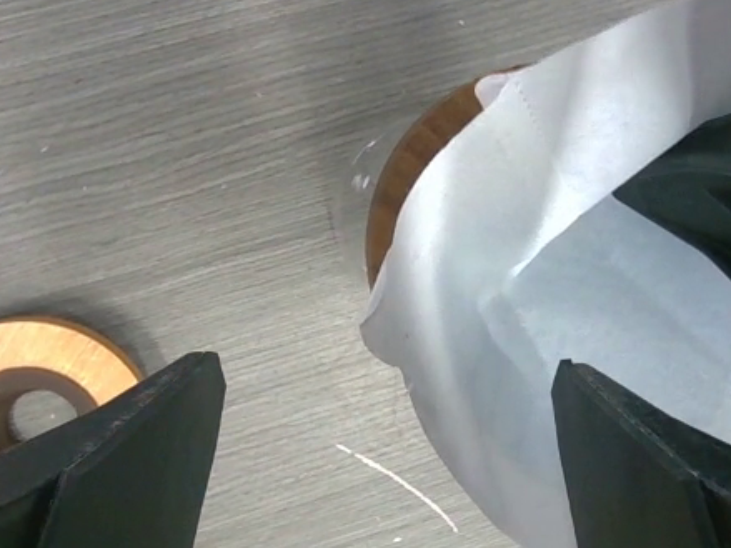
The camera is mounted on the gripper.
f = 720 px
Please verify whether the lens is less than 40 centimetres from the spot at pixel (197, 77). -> Yes
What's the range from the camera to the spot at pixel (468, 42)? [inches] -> 12.9 inches
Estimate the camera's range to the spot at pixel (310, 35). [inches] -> 12.5 inches
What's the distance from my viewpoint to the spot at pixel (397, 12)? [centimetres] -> 32.0 centimetres
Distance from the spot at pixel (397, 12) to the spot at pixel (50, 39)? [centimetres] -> 14.6 centimetres
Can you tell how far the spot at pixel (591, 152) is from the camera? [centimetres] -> 12.4 centimetres
